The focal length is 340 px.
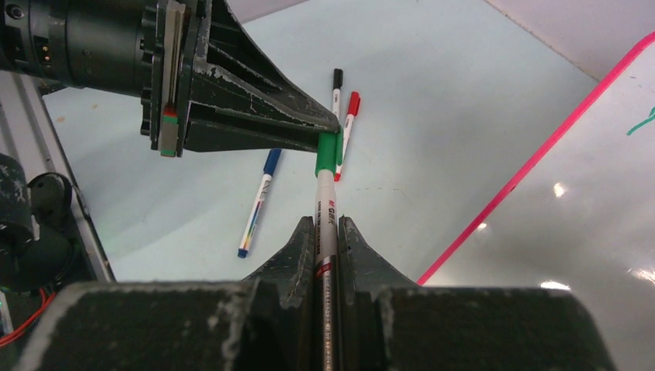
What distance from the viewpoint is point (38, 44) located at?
0.150 metres

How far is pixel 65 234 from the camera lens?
0.335 meters

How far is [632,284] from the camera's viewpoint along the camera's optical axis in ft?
0.753

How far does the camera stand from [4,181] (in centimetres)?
24.6

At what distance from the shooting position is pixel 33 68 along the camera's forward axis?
0.514ft

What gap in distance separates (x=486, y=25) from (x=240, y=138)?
0.570m

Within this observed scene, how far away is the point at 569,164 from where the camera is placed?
23.5 cm

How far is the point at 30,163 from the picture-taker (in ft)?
1.267

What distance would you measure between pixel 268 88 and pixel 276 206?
0.209 m

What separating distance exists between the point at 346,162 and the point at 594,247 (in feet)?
0.841

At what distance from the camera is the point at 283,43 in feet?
1.690

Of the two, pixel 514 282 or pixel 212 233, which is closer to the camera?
pixel 514 282

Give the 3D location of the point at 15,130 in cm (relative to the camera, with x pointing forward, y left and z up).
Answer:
(40.6, 38.0, 6.7)

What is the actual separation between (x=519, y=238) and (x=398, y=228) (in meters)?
0.138

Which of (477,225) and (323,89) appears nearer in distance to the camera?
(477,225)

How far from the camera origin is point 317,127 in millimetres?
184

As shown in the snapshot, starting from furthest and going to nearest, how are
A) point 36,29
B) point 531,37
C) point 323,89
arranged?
point 531,37 > point 323,89 > point 36,29

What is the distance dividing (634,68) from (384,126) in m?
0.263

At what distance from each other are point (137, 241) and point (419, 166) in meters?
0.332

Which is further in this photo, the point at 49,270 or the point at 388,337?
the point at 49,270

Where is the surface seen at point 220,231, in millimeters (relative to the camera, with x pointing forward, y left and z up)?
(360, 116, -49)

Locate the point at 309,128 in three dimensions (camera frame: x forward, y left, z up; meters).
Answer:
(0.184, 0.010, 0.031)

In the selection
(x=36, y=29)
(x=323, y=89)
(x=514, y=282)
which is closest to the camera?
(x=36, y=29)
